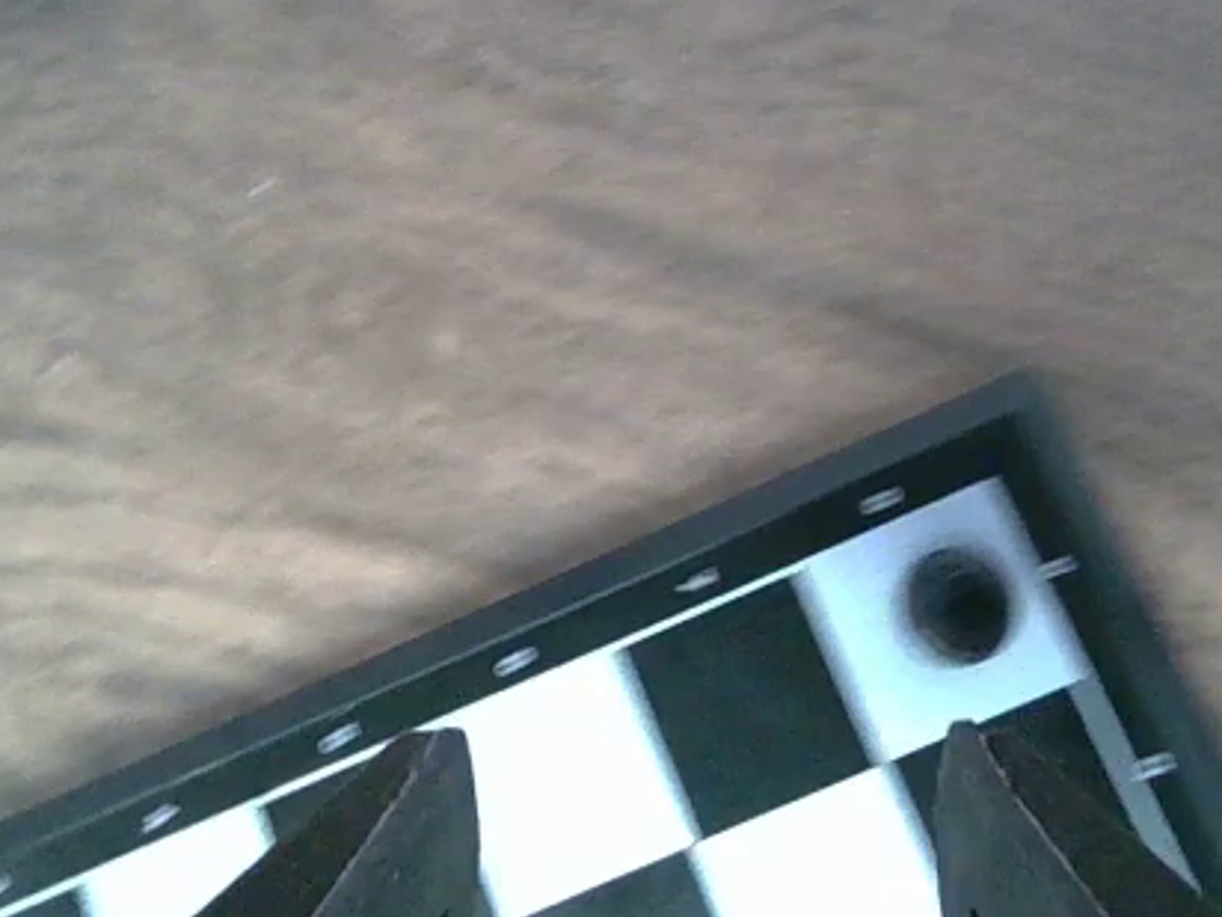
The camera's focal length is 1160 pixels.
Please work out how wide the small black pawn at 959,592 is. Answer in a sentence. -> A grasp on the small black pawn at 959,592 requires a jaw opening of about 16 mm.
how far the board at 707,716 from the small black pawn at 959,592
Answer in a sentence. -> The board at 707,716 and the small black pawn at 959,592 sit about 43 mm from each other.
